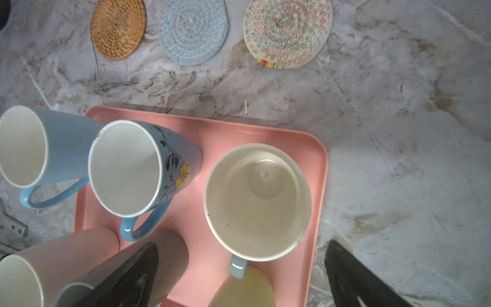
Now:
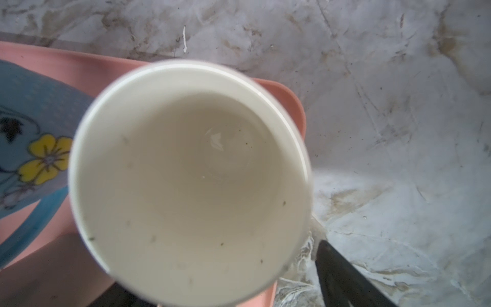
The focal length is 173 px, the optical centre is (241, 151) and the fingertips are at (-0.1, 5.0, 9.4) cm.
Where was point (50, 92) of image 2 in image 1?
[183, 142]
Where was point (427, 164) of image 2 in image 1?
[443, 197]
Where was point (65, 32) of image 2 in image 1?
[178, 104]
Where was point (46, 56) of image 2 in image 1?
[167, 118]
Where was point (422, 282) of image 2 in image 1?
out of view
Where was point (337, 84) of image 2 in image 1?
[353, 132]
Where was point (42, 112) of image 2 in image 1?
[183, 153]
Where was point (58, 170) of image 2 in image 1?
[183, 182]
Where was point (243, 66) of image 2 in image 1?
[283, 121]
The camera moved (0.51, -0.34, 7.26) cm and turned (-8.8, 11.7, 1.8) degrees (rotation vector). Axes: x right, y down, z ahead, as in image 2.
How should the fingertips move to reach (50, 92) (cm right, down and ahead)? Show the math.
Match in image 1: (183, 142)
Lens distortion: small
With the camera's turn undone = (183, 142) rotated by (8.8, -11.7, -1.8) degrees = (138, 115)
Shift in x = 138 - 50 = 88 px
Pixels from centre = 138 - 241 = -103 px
Depth = (focal length * move right - pixels from centre * move ahead) / shift = (173 * 0.51 - (-103) * 7.26) / 88 = (88.23 - (-747.78)) / 88 = 836.01 / 88 = 9.5 cm
Right of the camera ~ -10.6 cm
Down from the camera ~ -3.1 cm
From the fingertips = (right, down, depth) - fingertips = (-10.6, -3.1, 9.5) - (-0.1, 5.0, 9.4) = (-10.5, -8.1, 0.1) cm
Between the fingers? no
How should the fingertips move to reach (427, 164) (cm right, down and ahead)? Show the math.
Match in image 1: (443, 197)
Lens distortion: small
With the camera's turn undone = (443, 197) rotated by (8.8, -11.7, -1.8) degrees = (372, 159)
Shift in x = 372 - 427 = -55 px
Pixels from centre = 372 - 241 = 131 px
Depth = (focal length * move right - pixels from centre * move ahead) / shift = (173 * 0.51 - 131 * 7.26) / (-55) = (88.23 - 951.06) / (-55) = -862.83 / (-55) = 15.7 cm
Right of the camera ~ 17.0 cm
Down from the camera ~ 1.0 cm
From the fingertips = (right, down, depth) - fingertips = (17.0, 1.0, 15.7) - (-0.1, 5.0, 9.4) = (17.1, -4.0, 6.3) cm
Between the fingers? no
